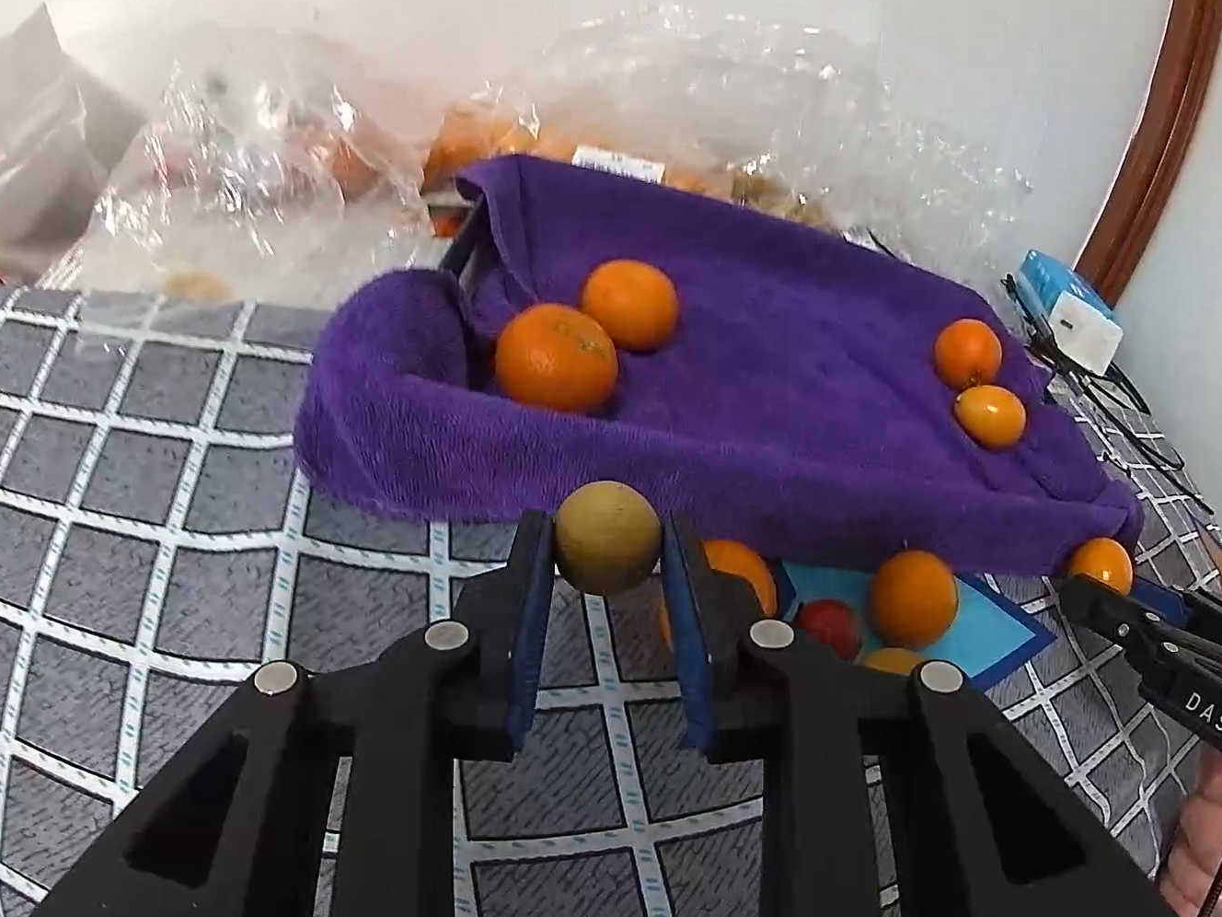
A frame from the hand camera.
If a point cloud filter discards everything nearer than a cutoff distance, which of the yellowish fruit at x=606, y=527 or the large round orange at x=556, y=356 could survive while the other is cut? the large round orange
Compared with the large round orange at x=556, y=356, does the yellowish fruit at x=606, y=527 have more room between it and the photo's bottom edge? no
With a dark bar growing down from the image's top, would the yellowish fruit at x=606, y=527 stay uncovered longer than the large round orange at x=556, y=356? yes
